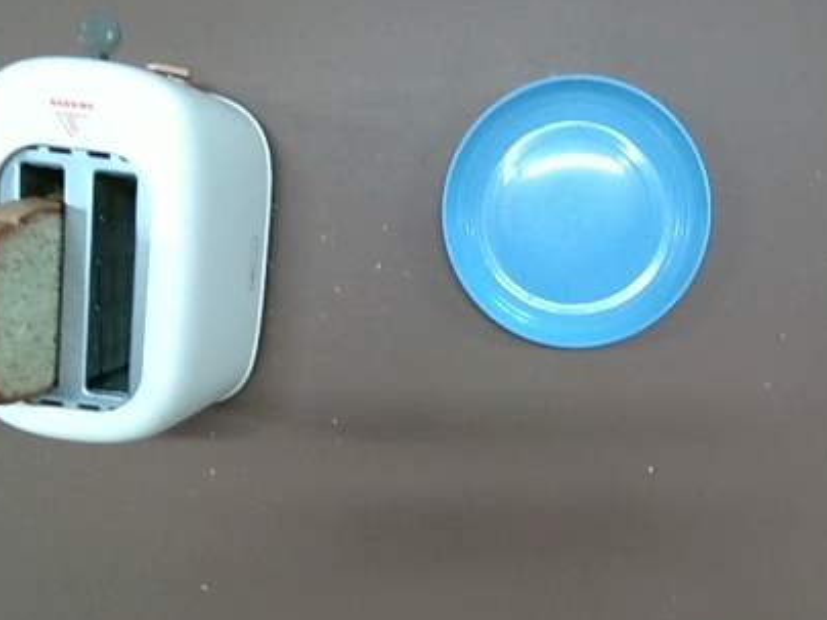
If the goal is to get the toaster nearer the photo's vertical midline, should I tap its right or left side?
left

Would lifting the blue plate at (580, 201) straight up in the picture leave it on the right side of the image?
yes

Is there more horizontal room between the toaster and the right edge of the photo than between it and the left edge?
yes

